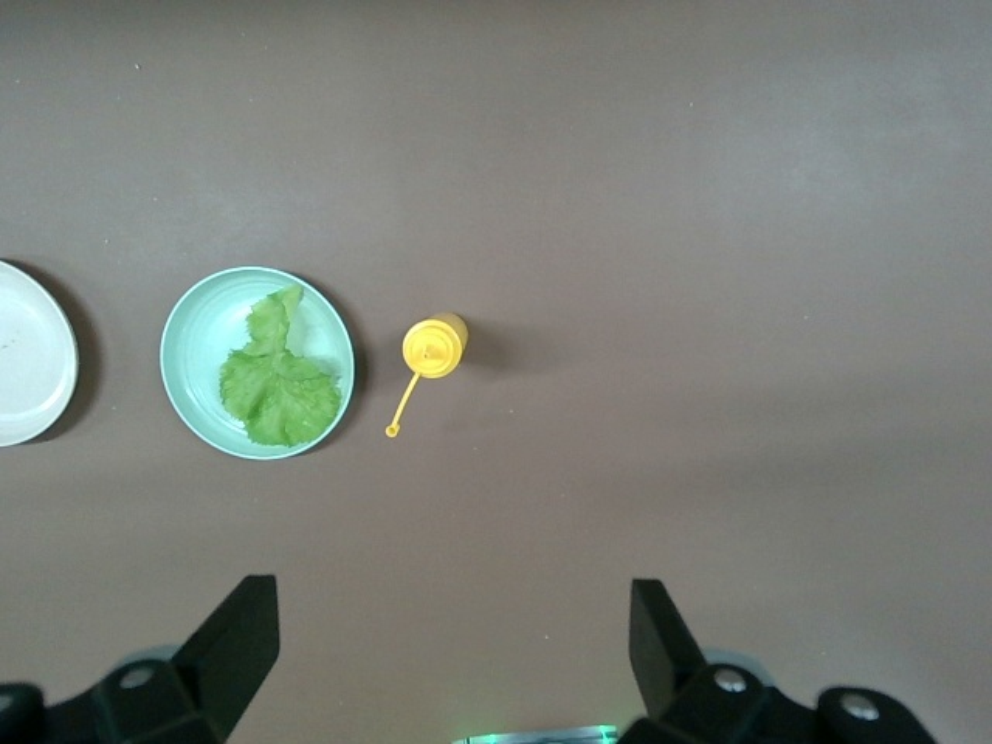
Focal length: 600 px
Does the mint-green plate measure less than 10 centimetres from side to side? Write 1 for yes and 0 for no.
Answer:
0
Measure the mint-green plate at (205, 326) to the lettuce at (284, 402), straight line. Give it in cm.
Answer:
around 11.4 centimetres
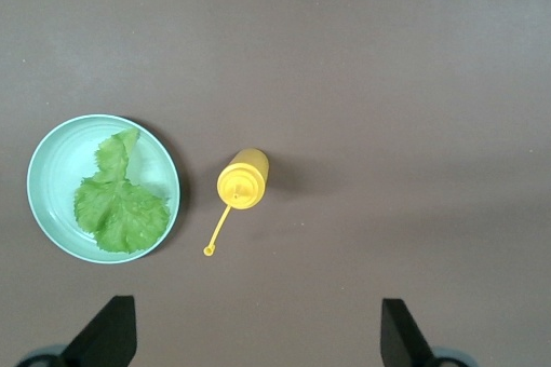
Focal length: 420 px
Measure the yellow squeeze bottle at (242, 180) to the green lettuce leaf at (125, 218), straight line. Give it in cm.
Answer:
around 23.1 centimetres
